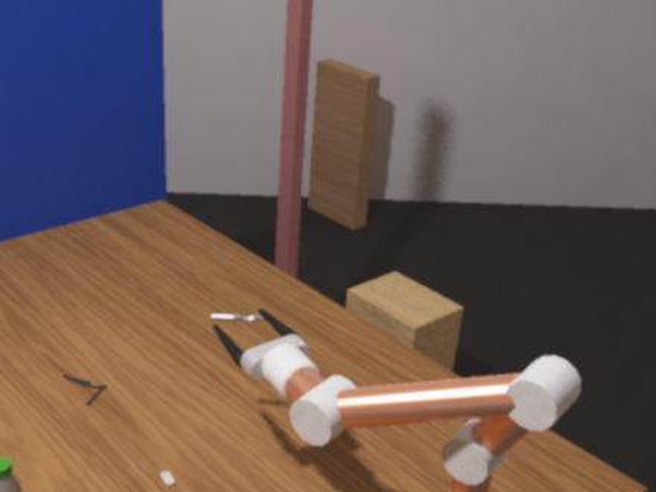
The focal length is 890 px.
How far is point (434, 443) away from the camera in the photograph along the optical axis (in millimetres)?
1504

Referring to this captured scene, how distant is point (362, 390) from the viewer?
1.145 m

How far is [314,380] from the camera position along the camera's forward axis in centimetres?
118.8

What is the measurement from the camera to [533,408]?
1.064 m

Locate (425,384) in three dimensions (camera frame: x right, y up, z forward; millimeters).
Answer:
(123, -176, 1123)

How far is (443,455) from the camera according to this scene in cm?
117.2

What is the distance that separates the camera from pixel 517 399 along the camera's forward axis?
1074mm

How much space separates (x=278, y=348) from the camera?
1249mm

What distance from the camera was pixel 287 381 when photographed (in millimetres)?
1206

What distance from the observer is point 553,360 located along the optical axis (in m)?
1.099
